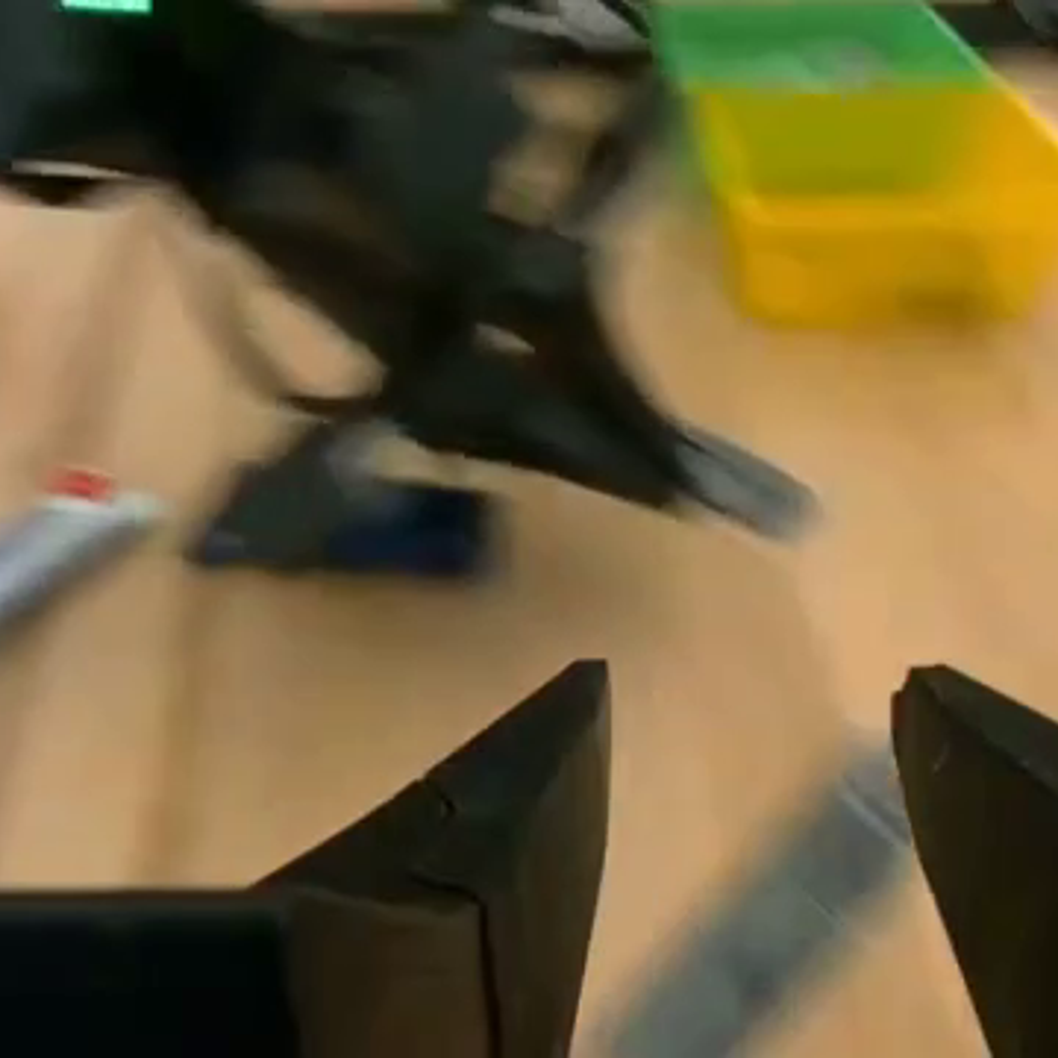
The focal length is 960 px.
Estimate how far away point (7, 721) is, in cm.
27.2
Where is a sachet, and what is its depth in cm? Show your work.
Location: (771, 886)
Opposite edges: (733, 888), (819, 968)
Apparent span = √((819 − 733)² + (968 − 888)²) = 117 px
Real span ≈ 2.8 cm
Depth = focal length × real span ÷ apparent span = 960 × 2.8 ÷ 117 = 23.0 cm
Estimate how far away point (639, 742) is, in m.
0.279
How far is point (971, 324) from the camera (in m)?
0.417
